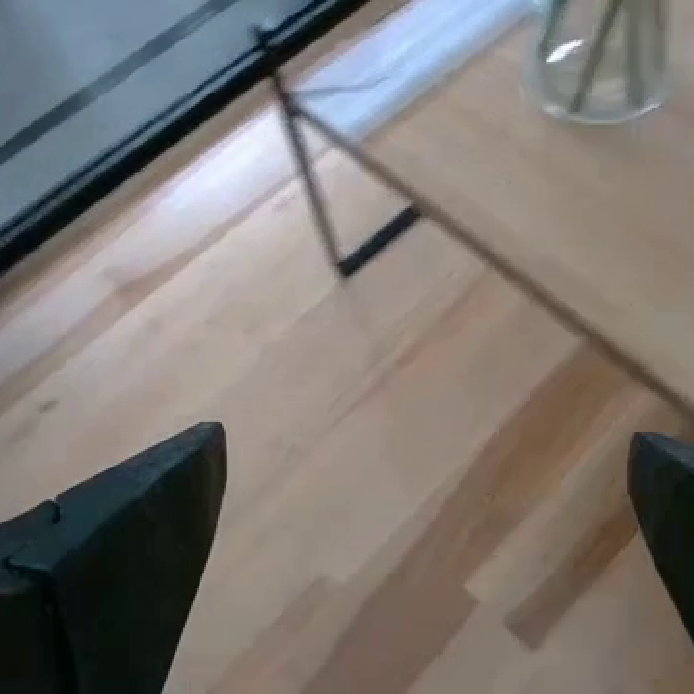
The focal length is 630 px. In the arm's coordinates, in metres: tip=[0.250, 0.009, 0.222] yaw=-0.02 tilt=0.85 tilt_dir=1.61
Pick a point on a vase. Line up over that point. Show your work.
Vase: at (596, 78)
Going straight down, the gripper lands at: (431, 612)
Error right in the picture ≈ 0.070 m
Error up in the picture ≈ 0.172 m
Picture right, in the arm's axes = (cos(yaw), sin(yaw)) = (cos(-0.02), sin(-0.02)) = (1.000, -0.020)
Picture up, in the arm's axes = (-sin(yaw), cos(yaw)) = (0.020, 1.000)
Move = error right × picture right + error up × picture up = 0.070 × (1.000, -0.020) + 0.172 × (0.020, 1.000) = (0.073, 0.171) m
Goal = tip + move = (0.250, 0.009) + (0.073, 0.171) = (0.323, 0.180) m
Distance to move = √(0.073² + 0.171²) = 0.186 m
Already lined up (within 0.02 m)? 0.186 ≥ 0.02, so no
